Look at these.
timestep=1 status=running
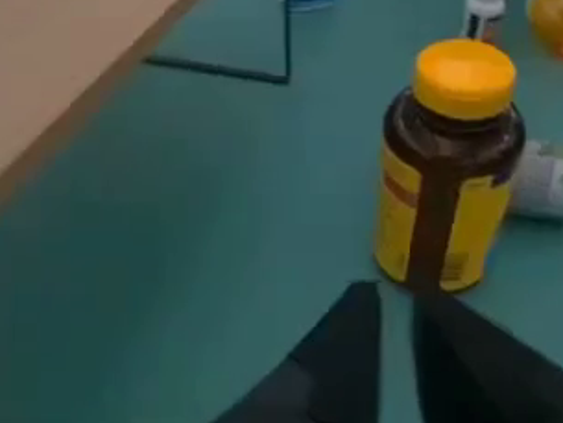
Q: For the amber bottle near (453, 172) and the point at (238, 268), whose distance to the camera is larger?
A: point at (238, 268)
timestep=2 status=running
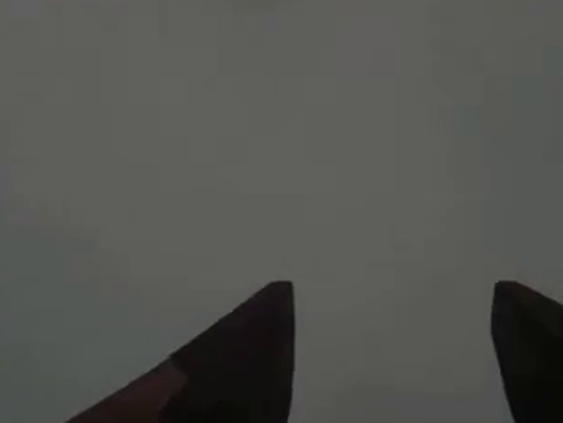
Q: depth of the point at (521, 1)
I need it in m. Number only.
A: 0.218
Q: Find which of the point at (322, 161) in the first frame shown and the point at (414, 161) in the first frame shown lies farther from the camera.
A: point at (322, 161) in the first frame shown
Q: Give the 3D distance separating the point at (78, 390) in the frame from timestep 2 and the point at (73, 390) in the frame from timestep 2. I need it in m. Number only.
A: 0.002
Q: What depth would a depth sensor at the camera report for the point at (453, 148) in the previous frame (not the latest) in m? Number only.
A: 0.271
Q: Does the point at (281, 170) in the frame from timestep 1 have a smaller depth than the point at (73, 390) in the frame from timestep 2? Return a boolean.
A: False
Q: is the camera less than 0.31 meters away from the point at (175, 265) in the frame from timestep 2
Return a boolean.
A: True
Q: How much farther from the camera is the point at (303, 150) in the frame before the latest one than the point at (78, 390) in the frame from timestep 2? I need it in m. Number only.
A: 0.262
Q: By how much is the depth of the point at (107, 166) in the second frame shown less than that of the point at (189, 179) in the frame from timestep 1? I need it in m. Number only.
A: 0.190
